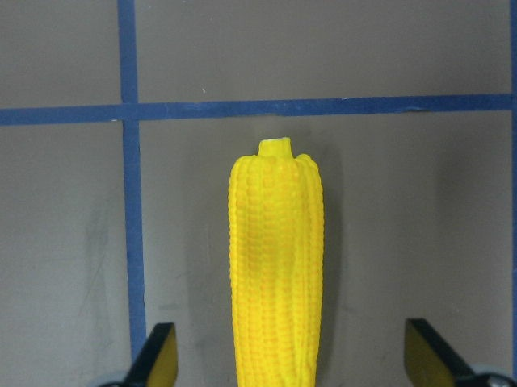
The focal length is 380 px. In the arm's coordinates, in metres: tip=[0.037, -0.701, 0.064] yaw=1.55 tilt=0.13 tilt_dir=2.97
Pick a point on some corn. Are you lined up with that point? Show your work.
Corn: pixel (275, 193)
Going straight down, the gripper lands at: (283, 311)
Error right in the image ≈ -0.002 m
Error up in the image ≈ 0.059 m
Image right, in the arm's axes = (cos(yaw), sin(yaw)) = (cos(1.55), sin(1.55)) = (0.021, 1.000)
Image up, in the arm's axes = (-sin(yaw), cos(yaw)) = (-1.000, 0.021)
Move = error right * image right + error up * image up = -0.002 * (0.021, 1.000) + 0.059 * (-1.000, 0.021) = (-0.059, -0.001) m
Goal = tip + move = (0.037, -0.701) + (-0.059, -0.001) = (-0.022, -0.702) m
Length of the move = sqrt((-0.059)^2 + (-0.001)^2) = 0.059 m
Lined up (within 0.02 m)? 0.059 >= 0.02, so no
